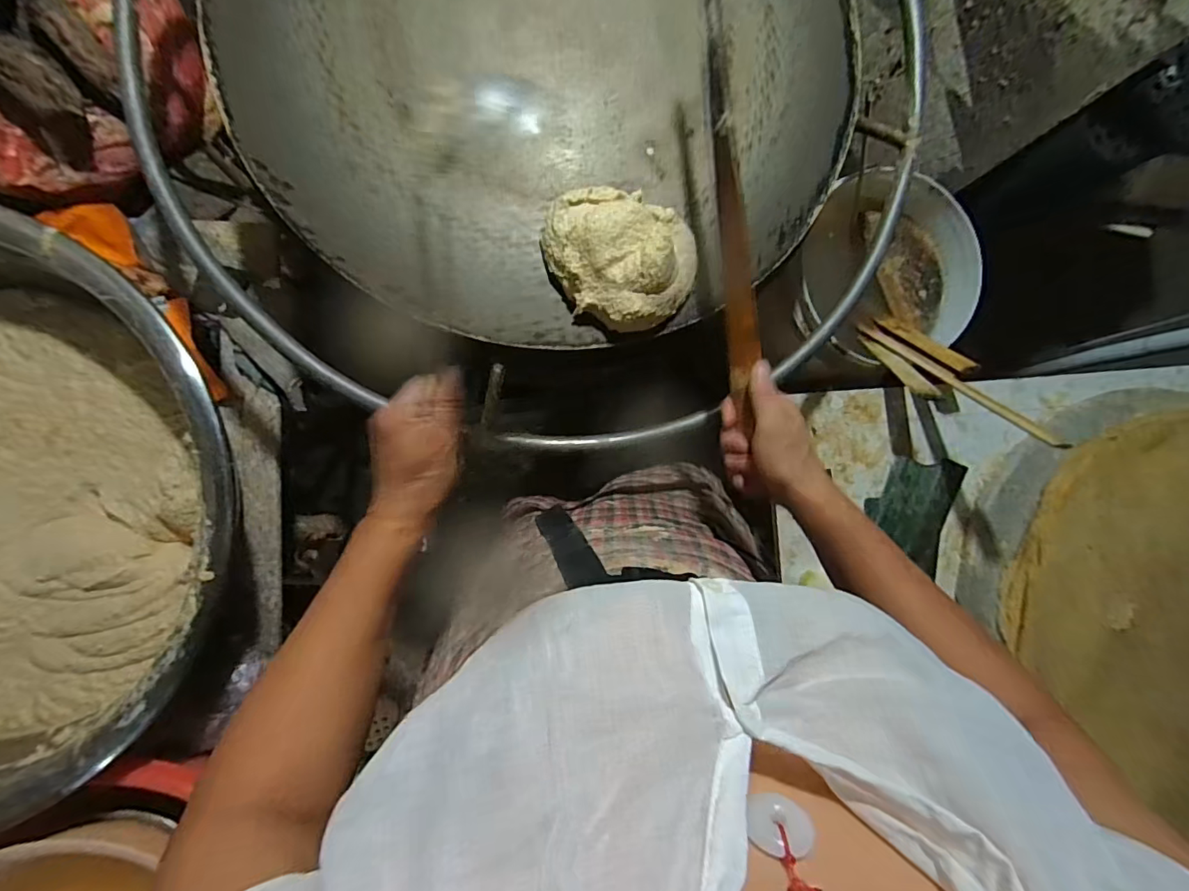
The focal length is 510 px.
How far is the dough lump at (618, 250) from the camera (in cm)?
47.9
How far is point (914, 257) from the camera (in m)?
0.73
